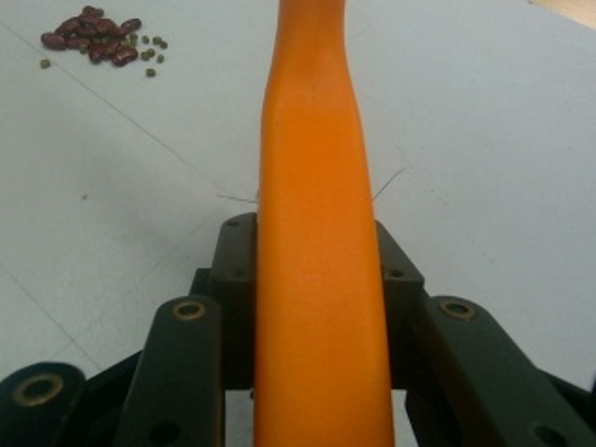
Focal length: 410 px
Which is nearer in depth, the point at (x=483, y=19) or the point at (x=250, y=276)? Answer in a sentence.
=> The point at (x=250, y=276) is closest.
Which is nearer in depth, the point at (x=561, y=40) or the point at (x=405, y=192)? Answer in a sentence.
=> The point at (x=405, y=192) is closest.
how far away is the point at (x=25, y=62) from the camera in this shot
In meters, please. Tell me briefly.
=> Maybe 0.218m.
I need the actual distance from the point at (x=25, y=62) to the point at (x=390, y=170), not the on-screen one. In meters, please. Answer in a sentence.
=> I'd say 0.215m.
